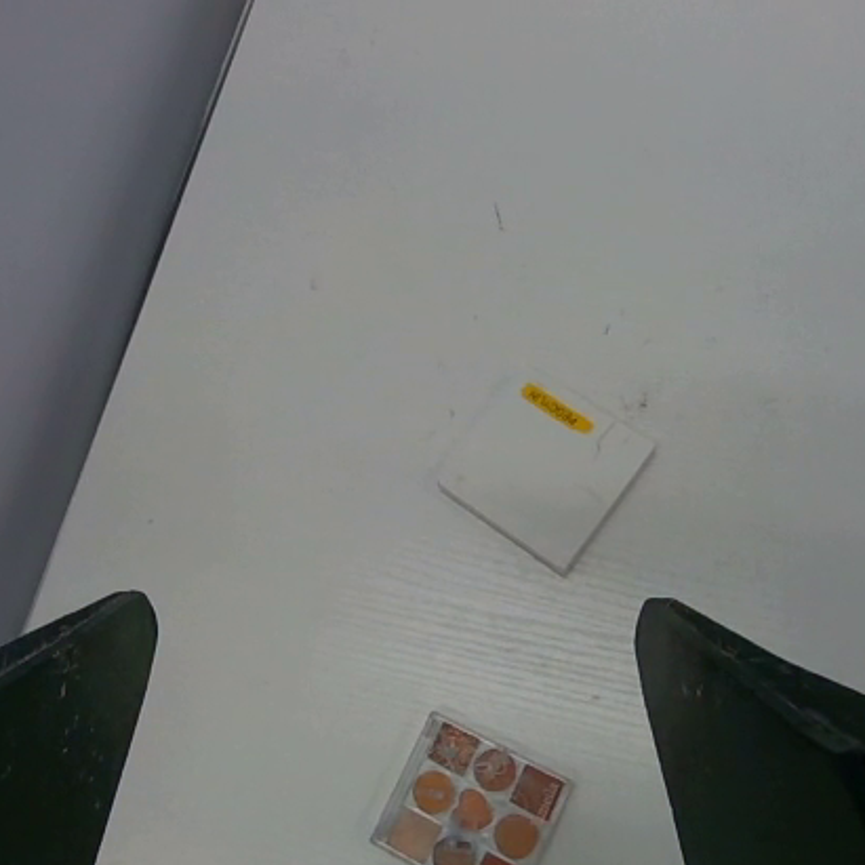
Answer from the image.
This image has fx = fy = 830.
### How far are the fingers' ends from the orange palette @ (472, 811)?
The gap between the jaw tips and the orange palette @ (472, 811) is about 24.6 centimeters.

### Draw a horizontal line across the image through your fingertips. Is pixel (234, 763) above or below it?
In the image, pixel (234, 763) is below the fingertips.

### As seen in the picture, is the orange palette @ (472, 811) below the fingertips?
Yes.

